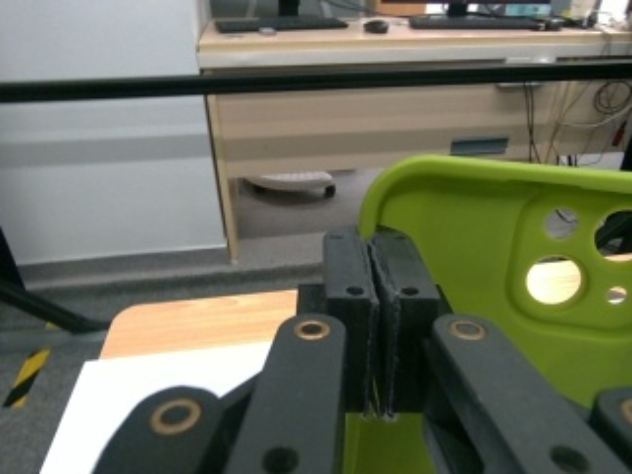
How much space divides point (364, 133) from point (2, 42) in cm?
103.9

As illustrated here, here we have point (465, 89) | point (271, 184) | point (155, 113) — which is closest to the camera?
point (155, 113)

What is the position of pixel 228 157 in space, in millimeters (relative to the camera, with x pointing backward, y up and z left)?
(-1418, 265, 290)

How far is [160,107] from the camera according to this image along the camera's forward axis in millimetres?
1262

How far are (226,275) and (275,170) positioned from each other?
0.42 metres

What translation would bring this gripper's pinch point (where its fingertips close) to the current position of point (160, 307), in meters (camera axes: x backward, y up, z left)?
(-0.360, -0.070, 0.182)

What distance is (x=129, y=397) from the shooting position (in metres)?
0.35

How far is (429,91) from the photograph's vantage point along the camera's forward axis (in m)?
1.39

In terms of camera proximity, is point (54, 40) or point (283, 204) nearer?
point (54, 40)

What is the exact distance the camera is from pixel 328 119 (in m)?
1.40

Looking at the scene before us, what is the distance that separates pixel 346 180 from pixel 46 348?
1.45 meters

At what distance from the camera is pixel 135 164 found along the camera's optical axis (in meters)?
1.34

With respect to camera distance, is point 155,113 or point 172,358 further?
point 155,113

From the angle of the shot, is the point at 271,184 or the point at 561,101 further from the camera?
the point at 271,184

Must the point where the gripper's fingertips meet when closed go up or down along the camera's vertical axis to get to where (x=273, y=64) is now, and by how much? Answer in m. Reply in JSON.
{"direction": "up", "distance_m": 0.504}

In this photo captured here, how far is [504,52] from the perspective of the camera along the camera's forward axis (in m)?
1.31

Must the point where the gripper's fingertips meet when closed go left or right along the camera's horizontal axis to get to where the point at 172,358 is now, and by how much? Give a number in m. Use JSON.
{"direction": "left", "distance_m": 0.140}

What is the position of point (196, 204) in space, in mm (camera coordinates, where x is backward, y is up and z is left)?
(-1454, 111, 404)

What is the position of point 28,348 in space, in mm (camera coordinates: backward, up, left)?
(-1258, -327, 843)

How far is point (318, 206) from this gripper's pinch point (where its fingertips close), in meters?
1.84

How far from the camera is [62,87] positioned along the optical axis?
91.8 cm

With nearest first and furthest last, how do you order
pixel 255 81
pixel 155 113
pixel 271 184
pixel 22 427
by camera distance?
1. pixel 255 81
2. pixel 22 427
3. pixel 155 113
4. pixel 271 184

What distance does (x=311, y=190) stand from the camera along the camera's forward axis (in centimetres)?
206.6

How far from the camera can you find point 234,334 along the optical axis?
1.438 feet

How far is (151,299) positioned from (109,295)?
14.9cm

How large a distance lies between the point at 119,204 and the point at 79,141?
23.0 centimetres

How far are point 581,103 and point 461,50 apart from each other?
1.751 feet
